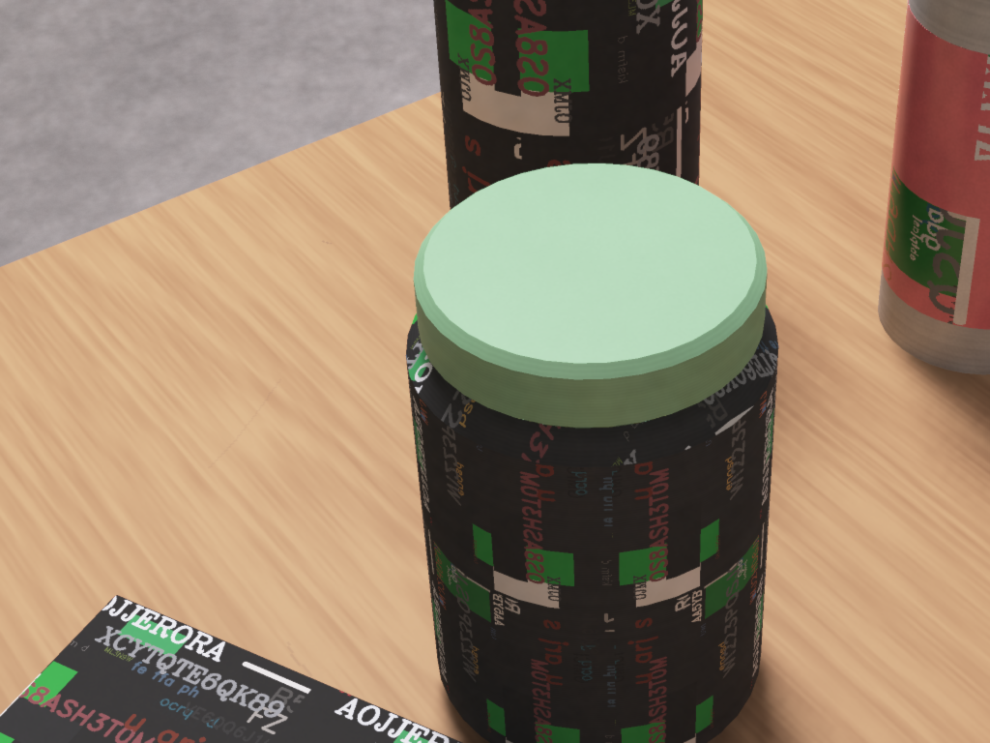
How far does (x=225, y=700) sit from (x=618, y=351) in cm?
13.3

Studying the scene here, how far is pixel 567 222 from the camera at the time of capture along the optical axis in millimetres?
365

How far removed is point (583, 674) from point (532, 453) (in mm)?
57

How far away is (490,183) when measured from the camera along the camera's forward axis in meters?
0.50

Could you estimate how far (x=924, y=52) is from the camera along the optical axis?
45.2 cm

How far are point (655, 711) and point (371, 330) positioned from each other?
171 millimetres

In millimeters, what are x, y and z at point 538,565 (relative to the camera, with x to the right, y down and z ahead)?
(8, 36, 360)

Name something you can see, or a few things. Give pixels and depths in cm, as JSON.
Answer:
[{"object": "jar", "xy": [595, 455], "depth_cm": 34.2}]

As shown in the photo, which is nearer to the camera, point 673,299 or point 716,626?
point 673,299

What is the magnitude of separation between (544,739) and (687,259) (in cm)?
10.7

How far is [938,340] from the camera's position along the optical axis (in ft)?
1.62

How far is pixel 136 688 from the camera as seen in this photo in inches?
16.39

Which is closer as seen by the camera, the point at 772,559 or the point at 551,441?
the point at 551,441

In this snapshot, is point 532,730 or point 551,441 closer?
point 551,441

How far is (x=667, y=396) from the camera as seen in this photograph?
1.108ft

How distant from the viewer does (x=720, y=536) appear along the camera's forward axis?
0.36 metres

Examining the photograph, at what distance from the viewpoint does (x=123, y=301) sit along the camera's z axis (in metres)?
0.54

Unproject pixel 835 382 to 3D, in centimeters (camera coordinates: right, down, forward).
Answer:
(8.8, 0.3, 49.7)
